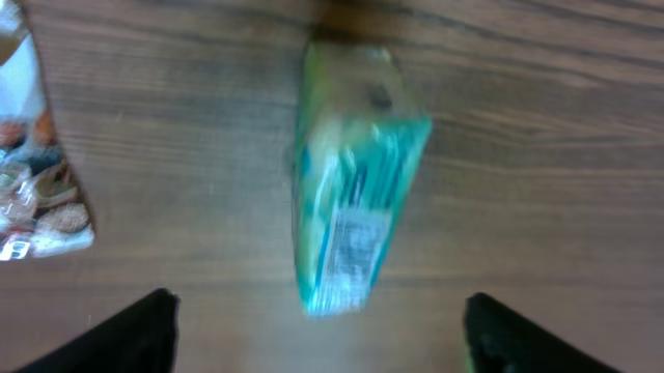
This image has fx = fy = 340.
Between the point at (51, 326) and the point at (586, 73), the greater distance from the camera belongs to the point at (51, 326).
The camera's distance to the point at (581, 315) comes out to 8.3 in.
Looking through the camera, the point at (641, 332) is about 8.8 in away.
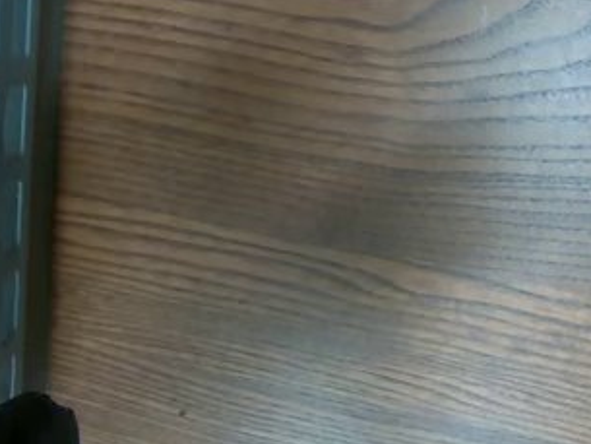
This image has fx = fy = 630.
The camera's distance to the point at (431, 183) comes out to 10.6 in.
Looking through the camera, the point at (200, 241) is about 11.6 in away.
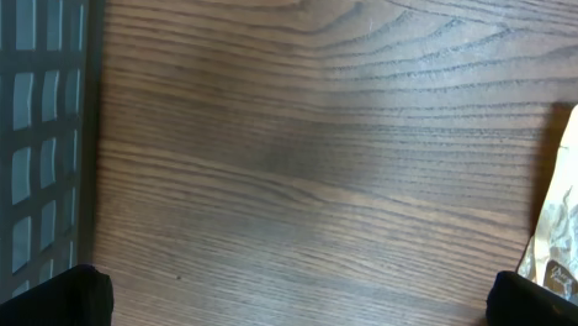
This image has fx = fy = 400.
The camera's distance to the point at (15, 33) comes out to 6.8 in.
Looking through the camera, the point at (130, 148) is about 11.4 in away.
